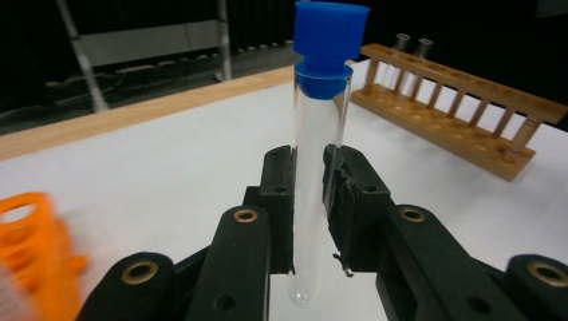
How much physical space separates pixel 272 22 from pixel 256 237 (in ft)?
8.510

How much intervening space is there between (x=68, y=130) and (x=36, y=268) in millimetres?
285

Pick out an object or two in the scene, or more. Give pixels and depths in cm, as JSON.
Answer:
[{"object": "blue cap", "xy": [326, 83], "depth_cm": 6.3}]

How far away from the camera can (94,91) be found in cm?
145.9

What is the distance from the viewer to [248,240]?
6.3cm

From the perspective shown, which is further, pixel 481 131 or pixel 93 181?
pixel 481 131

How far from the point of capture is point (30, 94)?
1341mm

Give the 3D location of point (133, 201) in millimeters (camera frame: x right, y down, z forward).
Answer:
(-141, 38, 273)

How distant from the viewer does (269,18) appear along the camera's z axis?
2.350m

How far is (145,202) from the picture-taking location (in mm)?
271

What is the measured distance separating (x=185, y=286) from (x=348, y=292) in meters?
0.181

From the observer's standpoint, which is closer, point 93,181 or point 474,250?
point 474,250

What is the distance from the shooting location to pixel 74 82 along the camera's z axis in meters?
1.789

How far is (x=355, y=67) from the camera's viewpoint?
0.586 m

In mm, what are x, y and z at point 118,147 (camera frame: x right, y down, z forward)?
(-190, -15, 334)

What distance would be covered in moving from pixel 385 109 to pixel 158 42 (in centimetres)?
152.8

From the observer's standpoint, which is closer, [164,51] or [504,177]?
[504,177]

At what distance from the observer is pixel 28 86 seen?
1.311m
